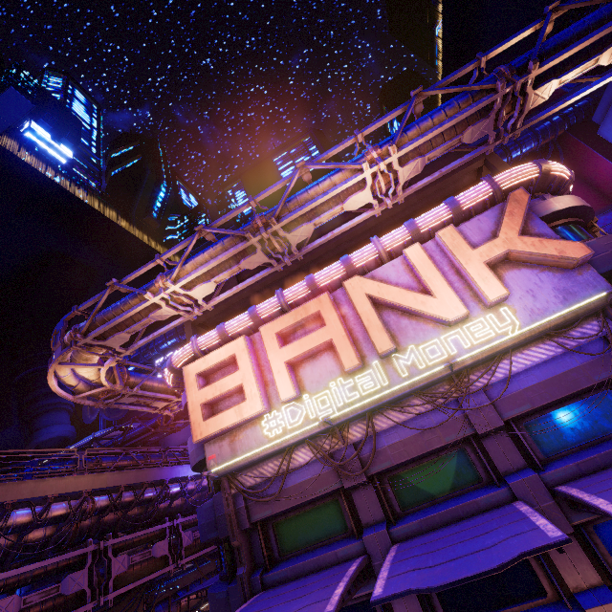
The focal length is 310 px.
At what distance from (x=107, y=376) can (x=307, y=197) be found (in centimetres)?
1576

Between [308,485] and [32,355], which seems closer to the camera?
[308,485]

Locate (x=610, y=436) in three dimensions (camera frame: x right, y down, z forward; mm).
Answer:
(9424, 4039, 9469)

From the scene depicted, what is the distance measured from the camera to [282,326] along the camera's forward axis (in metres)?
12.7

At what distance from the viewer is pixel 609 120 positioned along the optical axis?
3741cm

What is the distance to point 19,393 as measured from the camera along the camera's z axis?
48219 millimetres

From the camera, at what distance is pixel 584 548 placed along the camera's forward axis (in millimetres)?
8797

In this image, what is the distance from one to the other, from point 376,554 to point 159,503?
50.0 feet

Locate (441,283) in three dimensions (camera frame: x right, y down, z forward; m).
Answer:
(4.83, -0.80, 10.91)

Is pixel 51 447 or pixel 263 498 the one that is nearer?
pixel 263 498

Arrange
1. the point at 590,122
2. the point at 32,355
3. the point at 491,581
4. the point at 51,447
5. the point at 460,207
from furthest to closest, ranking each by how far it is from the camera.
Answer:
the point at 32,355
the point at 51,447
the point at 590,122
the point at 460,207
the point at 491,581

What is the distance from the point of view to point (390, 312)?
11.9 m

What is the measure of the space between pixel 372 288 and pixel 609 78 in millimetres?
11705

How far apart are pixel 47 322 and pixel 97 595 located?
6012cm

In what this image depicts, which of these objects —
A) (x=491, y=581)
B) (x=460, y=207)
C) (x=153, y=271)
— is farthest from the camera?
(x=153, y=271)

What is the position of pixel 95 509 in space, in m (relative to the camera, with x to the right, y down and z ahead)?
(-10.50, 10.12, 15.24)

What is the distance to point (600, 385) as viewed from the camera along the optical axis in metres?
9.88

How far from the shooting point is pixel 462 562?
640 cm

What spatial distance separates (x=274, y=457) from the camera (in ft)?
40.0

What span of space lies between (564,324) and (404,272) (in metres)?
5.39

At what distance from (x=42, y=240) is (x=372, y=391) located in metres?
69.0

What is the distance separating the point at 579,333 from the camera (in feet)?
33.1

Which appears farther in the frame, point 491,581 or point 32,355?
point 32,355
